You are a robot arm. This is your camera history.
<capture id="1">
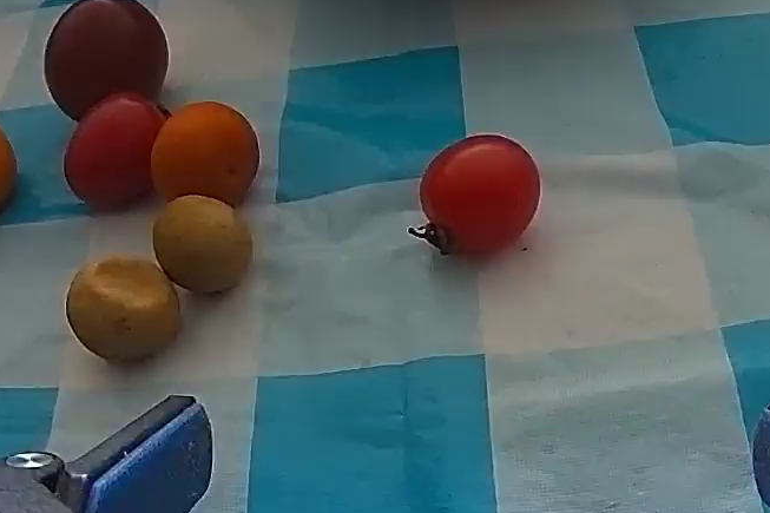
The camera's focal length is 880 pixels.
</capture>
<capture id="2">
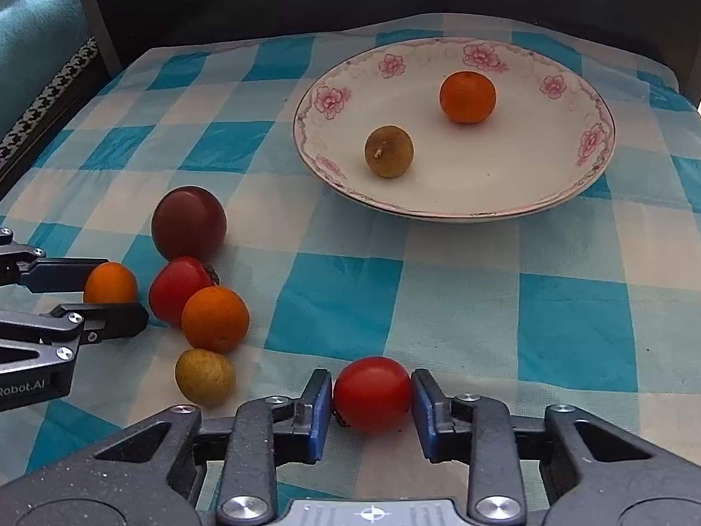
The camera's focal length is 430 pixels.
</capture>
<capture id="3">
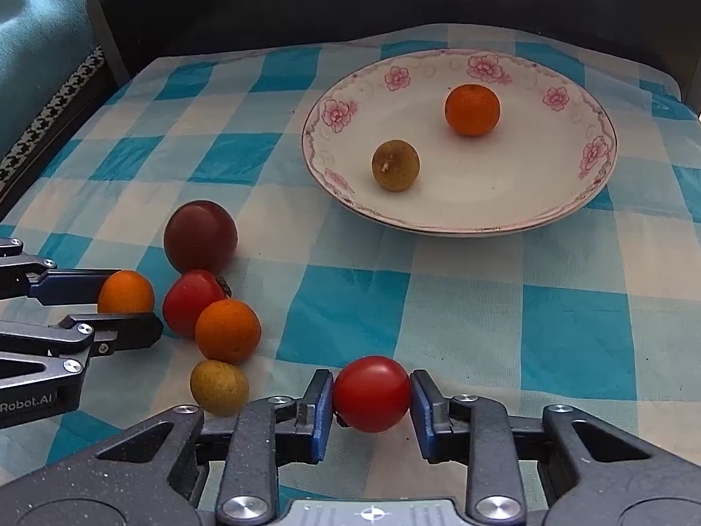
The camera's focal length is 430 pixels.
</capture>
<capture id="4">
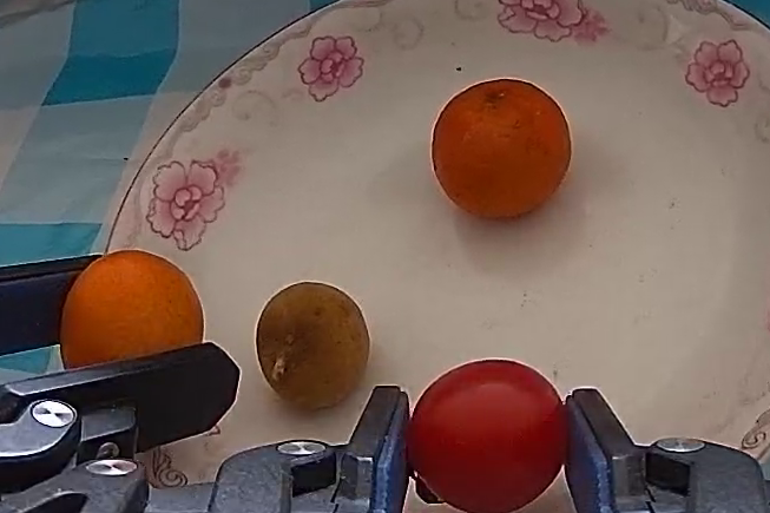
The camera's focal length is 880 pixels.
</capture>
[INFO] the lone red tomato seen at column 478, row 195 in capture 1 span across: 3.0 cm
